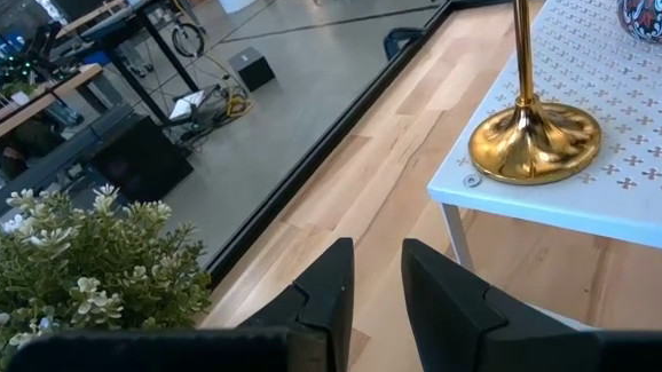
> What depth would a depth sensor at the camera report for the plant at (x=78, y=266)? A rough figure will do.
~0.3 m
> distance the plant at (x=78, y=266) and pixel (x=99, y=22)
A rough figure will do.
~3.3 m
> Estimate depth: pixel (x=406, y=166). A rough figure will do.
~0.5 m
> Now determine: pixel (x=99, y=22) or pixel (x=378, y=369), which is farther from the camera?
Pixel (x=99, y=22)
